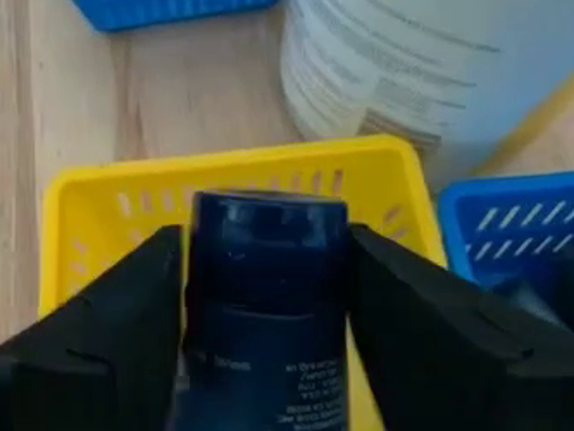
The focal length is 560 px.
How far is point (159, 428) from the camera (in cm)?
8.2
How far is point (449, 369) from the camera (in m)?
0.067
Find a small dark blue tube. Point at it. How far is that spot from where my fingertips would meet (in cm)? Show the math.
Where the fingertips would meet: pixel (259, 246), depth: about 10.9 cm
Small dark blue tube: pixel (268, 290), depth: about 8.9 cm
Ahead = object depth - fingertip depth = 8.9 - 10.9 = -2.0 cm
Right of the fingertips: about -0.1 cm
Down from the fingertips: about 0.4 cm
Straight-line distance = sqrt(ahead^2 + right^2 + down^2) = sqrt((-2.0)^2 + (-0.1)^2 + 0.4^2) = 2.0 cm
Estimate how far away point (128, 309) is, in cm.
7.0
